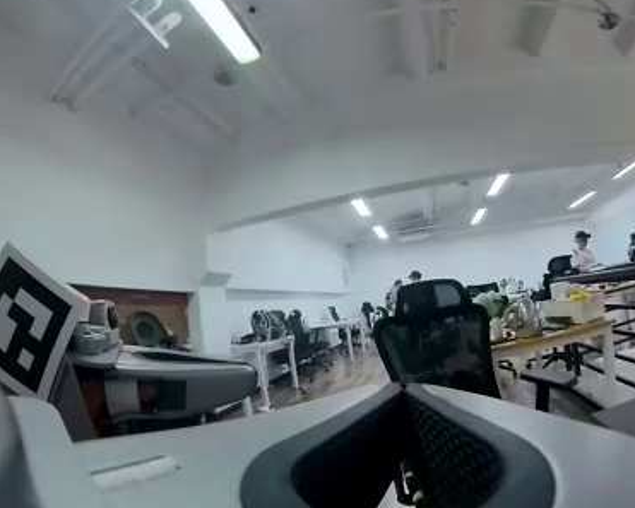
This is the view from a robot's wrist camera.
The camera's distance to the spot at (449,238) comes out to 4.8 m.
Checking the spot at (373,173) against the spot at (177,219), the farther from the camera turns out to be the spot at (177,219).
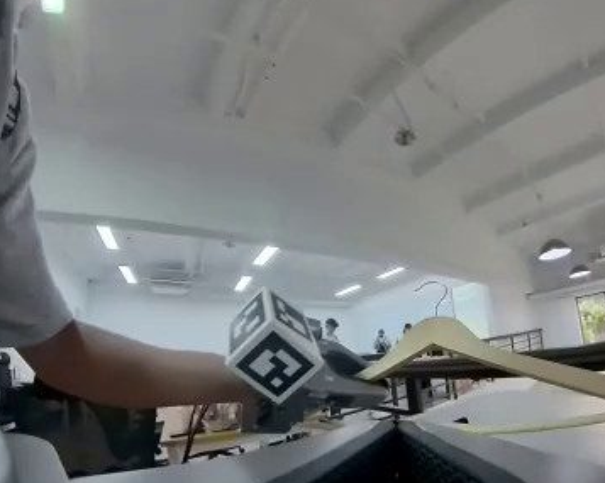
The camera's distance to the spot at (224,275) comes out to 6.0 m.
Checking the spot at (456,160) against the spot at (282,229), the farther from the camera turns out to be the spot at (456,160).
